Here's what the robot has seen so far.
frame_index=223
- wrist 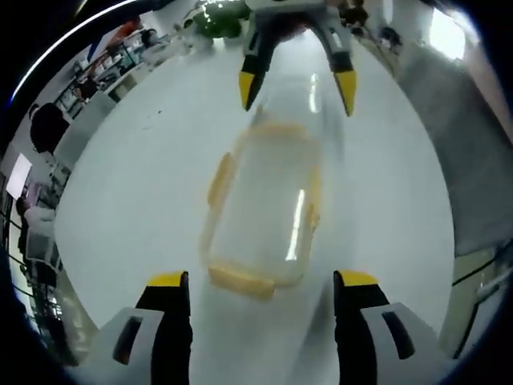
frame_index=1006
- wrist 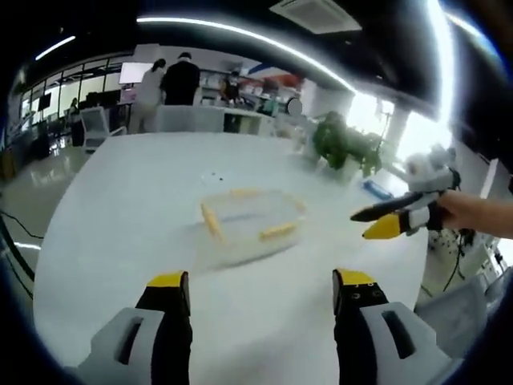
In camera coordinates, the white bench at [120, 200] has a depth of 294 millimetres.
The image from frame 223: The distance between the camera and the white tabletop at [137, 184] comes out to 232 millimetres.
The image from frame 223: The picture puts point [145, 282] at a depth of 157 millimetres.
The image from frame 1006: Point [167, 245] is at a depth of 248 millimetres.
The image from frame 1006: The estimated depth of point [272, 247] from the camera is 304 millimetres.
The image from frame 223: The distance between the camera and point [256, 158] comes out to 208 millimetres.
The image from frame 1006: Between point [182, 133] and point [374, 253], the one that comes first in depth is point [374, 253].
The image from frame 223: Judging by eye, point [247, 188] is 192 millimetres from the camera.
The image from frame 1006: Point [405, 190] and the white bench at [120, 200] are 1691 millimetres apart.
